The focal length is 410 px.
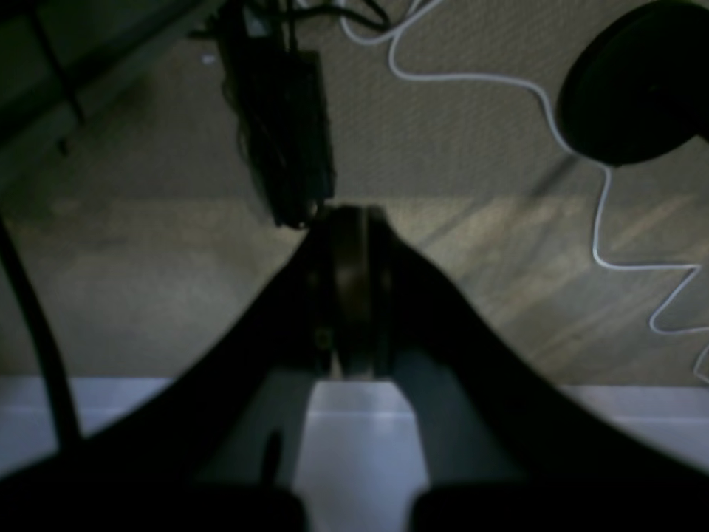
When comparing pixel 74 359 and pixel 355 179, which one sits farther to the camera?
pixel 74 359

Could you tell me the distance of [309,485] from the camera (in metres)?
0.928

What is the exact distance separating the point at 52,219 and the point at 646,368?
4.290ft

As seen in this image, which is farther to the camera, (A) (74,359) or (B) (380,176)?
(A) (74,359)

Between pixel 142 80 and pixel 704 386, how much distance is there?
1.381m

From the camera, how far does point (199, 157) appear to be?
62.5cm

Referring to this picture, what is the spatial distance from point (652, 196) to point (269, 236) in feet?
2.103

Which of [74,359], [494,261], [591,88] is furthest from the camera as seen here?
[74,359]

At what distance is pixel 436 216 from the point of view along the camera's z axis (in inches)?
26.73

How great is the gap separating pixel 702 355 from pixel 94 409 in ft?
4.944

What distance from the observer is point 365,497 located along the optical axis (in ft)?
2.972

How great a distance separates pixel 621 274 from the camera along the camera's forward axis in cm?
75.8

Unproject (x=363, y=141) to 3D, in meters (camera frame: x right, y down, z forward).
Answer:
(0.014, -0.182, 0.593)

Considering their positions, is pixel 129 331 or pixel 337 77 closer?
pixel 337 77

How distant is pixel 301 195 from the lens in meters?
0.619

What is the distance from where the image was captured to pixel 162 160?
0.631 meters

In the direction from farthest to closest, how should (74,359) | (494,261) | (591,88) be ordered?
1. (74,359)
2. (494,261)
3. (591,88)

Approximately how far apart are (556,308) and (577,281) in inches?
3.22

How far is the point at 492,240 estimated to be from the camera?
2.332ft

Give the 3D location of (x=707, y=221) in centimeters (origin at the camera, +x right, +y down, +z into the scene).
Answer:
(59.8, -7.6, 66.8)

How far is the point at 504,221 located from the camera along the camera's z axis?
682mm

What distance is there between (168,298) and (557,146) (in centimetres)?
77.6

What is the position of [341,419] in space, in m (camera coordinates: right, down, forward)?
(-0.031, 0.381, 1.006)
